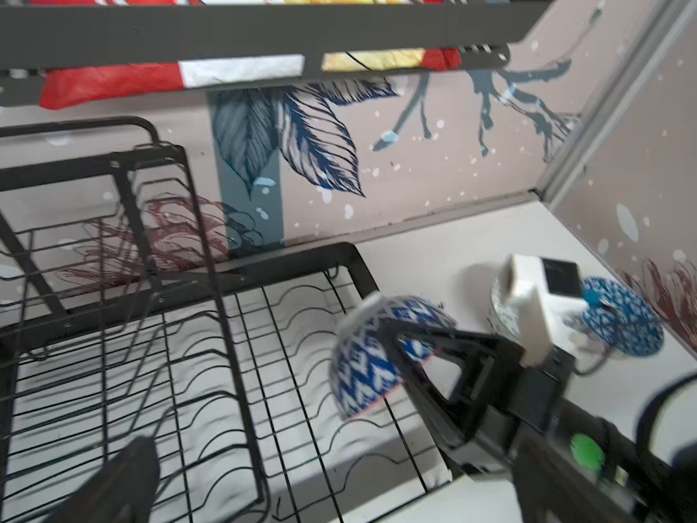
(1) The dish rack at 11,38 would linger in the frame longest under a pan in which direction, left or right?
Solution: left
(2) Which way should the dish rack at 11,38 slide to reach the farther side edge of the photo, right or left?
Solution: right
